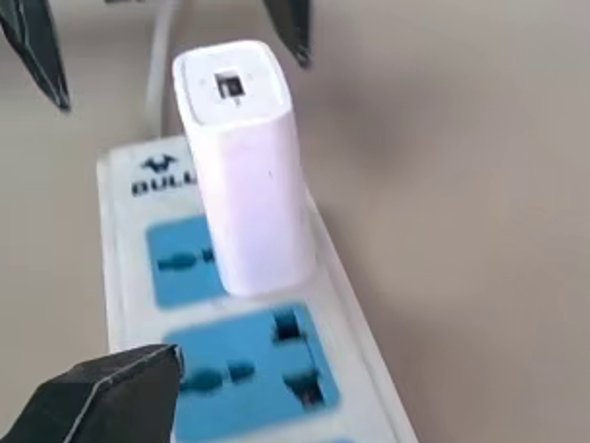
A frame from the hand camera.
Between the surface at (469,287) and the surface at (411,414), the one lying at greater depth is the surface at (469,287).
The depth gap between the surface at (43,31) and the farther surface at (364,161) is 4.4 centimetres.
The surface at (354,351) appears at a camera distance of 19.1 centimetres.
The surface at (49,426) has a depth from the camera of 7.1 centimetres.
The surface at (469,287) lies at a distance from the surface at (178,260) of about 8.7 centimetres.
